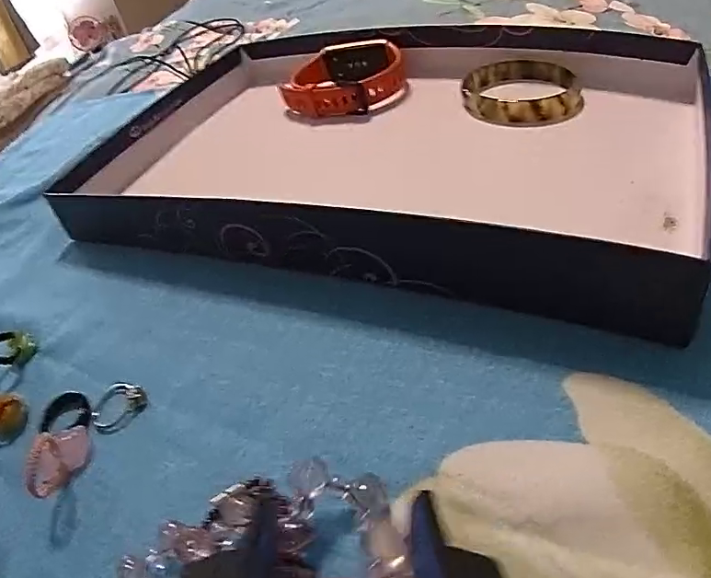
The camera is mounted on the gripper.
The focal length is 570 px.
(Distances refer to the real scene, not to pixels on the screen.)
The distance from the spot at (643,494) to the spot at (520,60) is 9.8 inches.
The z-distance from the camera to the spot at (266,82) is 14.9 inches.
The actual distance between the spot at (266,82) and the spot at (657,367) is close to 12.8 inches.
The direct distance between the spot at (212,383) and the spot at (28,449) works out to 3.0 inches.
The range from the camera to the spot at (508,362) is 6.1 inches.
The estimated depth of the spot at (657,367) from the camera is 5.5 inches.
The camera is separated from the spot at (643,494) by 4.5 inches.
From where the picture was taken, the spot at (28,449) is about 6.9 inches away.
